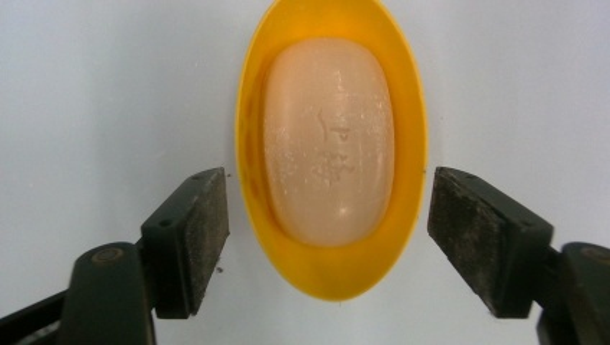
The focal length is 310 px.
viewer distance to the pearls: not in the image
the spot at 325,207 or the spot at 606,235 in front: the spot at 325,207
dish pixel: 331,270
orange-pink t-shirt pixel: not in this picture
